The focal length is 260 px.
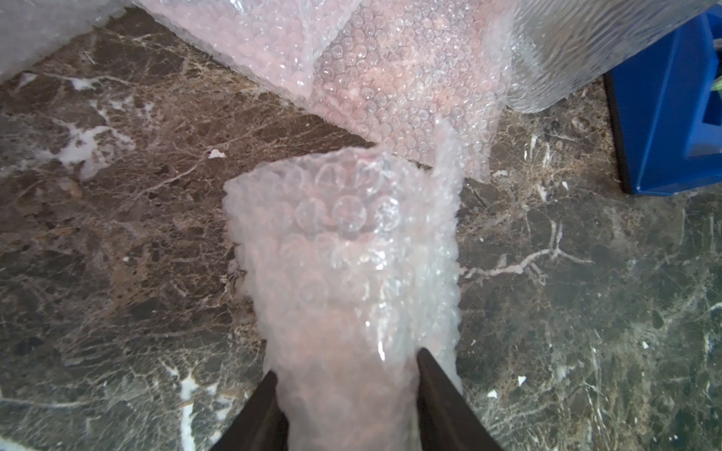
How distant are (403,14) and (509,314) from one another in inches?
9.11

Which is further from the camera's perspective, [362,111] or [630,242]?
[630,242]

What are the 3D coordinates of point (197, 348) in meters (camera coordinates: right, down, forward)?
(-0.088, 0.062, 0.136)

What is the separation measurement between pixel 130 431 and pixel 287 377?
0.113m

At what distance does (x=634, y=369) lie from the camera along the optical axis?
9.43 inches

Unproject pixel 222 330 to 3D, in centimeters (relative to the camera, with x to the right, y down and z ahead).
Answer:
(-7.7, 5.4, 14.1)

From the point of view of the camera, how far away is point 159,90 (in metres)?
0.142

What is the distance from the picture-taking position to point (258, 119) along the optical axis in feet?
0.516

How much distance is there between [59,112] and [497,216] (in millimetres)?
284

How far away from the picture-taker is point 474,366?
0.188 meters

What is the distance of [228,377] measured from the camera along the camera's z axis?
0.457 feet

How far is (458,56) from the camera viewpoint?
7.96 inches

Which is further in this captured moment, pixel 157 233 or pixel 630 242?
pixel 630 242

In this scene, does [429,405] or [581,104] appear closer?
[429,405]

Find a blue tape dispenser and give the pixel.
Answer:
[666,115]

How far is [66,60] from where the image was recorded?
129 millimetres

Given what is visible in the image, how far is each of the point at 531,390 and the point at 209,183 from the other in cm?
26.6

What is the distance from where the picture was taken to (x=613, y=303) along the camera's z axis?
0.241 metres
